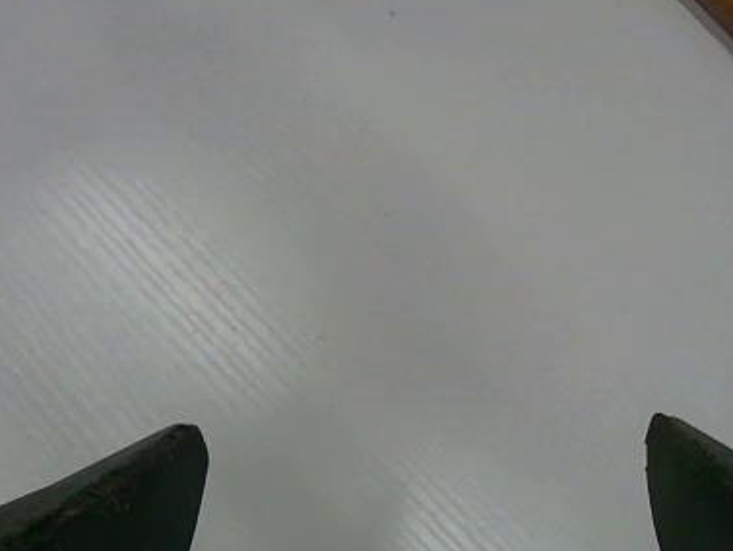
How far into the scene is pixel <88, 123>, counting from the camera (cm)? 33.2 centimetres.
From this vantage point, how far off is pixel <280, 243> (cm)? 32.5 centimetres.
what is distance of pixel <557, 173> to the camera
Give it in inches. 13.7 inches.
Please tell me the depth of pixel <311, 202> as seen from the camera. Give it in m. 0.332 metres.
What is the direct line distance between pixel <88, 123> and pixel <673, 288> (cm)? 26.1 centimetres.
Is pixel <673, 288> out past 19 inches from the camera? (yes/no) No.
